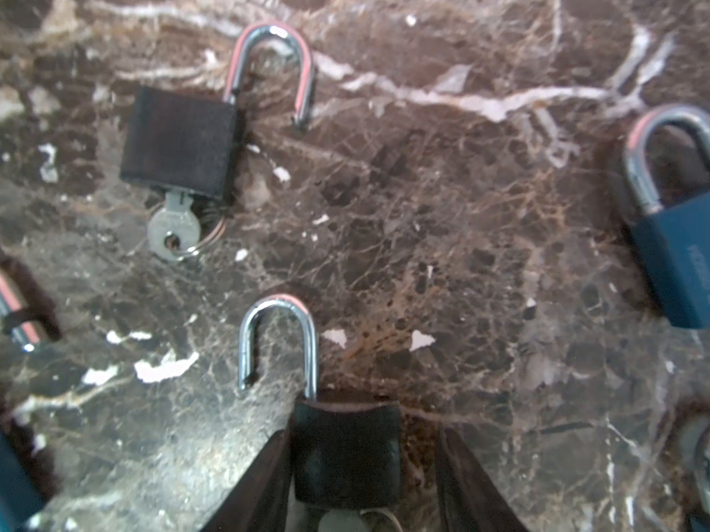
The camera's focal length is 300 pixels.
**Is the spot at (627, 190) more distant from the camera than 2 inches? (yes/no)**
Yes.

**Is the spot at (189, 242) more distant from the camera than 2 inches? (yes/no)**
Yes.

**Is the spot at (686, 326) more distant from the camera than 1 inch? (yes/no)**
Yes.

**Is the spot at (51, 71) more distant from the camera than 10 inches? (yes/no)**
No.

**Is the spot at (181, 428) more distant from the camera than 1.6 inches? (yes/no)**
Yes.

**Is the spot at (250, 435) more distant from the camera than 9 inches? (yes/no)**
No.

